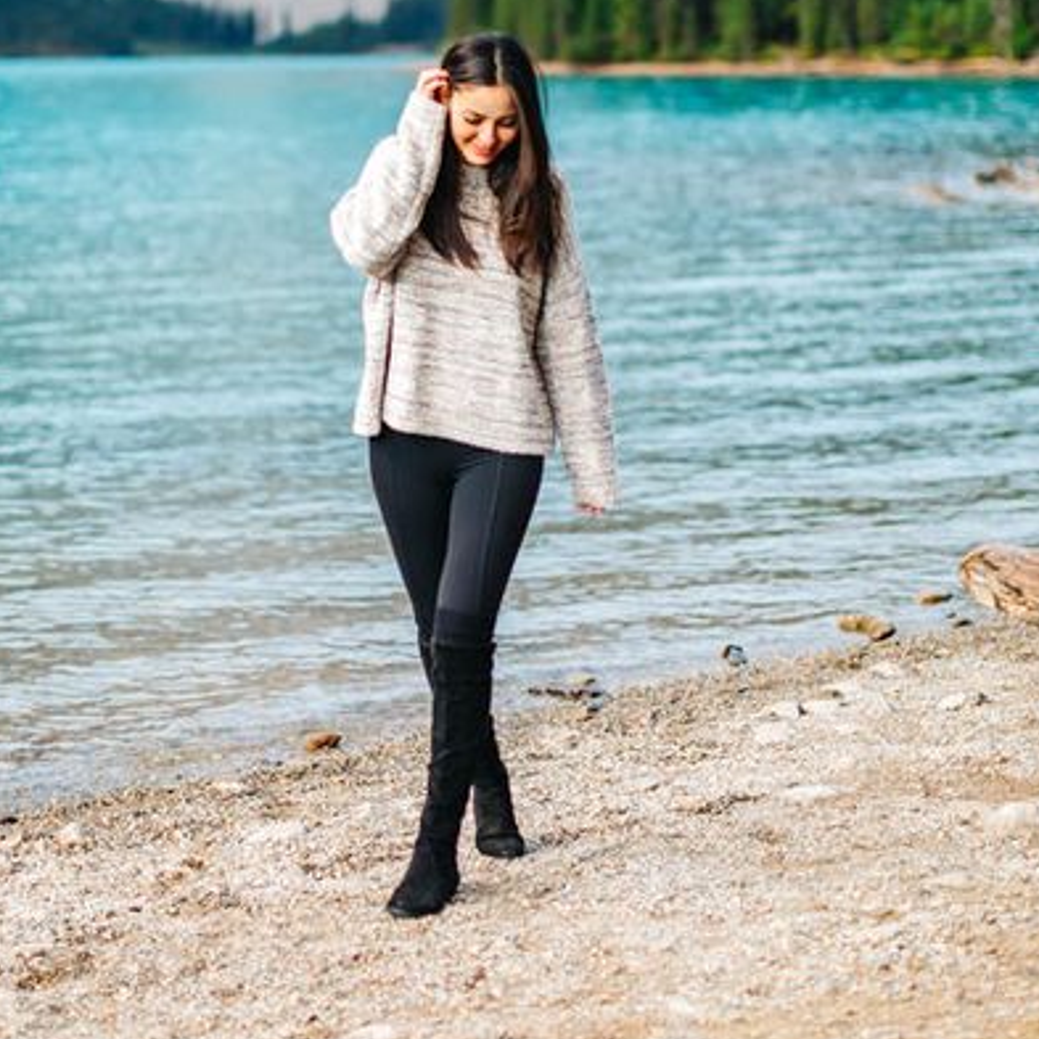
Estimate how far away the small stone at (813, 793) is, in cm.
900.0
